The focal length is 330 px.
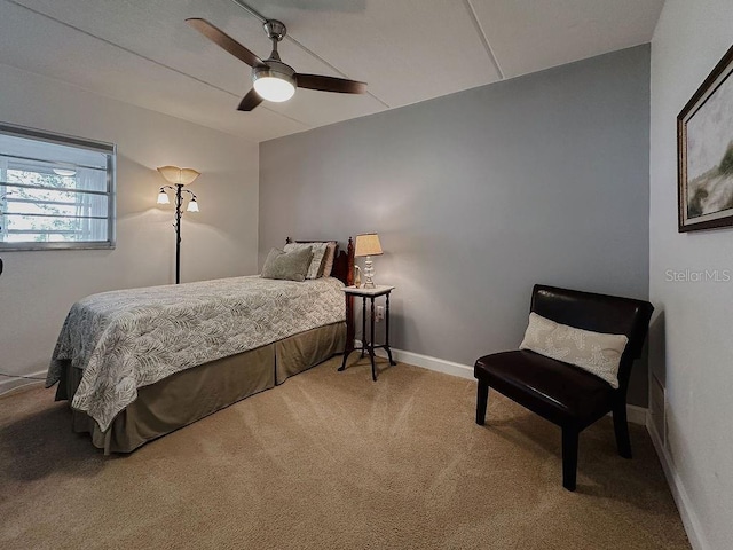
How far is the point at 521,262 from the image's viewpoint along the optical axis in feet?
8.58

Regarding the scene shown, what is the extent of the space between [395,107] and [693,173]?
243 centimetres

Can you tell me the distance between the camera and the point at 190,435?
80.6 inches

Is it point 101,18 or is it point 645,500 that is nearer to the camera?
point 645,500

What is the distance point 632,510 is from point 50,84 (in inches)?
188

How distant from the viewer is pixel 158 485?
1.62 m

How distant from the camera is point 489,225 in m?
2.75

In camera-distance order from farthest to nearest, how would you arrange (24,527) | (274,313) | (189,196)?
(189,196)
(274,313)
(24,527)

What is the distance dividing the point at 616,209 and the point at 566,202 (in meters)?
0.31

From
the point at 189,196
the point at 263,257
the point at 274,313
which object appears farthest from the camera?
the point at 263,257

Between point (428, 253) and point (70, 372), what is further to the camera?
point (428, 253)

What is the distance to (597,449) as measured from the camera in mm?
1892

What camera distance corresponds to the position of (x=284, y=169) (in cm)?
418

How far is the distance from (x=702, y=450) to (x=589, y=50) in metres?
2.38

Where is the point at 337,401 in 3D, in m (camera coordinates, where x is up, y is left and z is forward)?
(-0.95, 0.22, 2.48)

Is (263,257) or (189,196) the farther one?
(263,257)

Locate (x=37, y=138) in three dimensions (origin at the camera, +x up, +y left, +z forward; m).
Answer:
(1.12, 2.70, 2.69)

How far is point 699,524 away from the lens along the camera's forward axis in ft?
4.13

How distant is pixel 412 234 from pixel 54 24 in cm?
288

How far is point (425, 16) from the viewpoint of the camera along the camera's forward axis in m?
1.90

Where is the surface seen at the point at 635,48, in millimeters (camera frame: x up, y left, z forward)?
(1470, -1745, 2137)

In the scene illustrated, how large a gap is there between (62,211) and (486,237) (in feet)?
12.2

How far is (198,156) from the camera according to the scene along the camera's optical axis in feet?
12.4
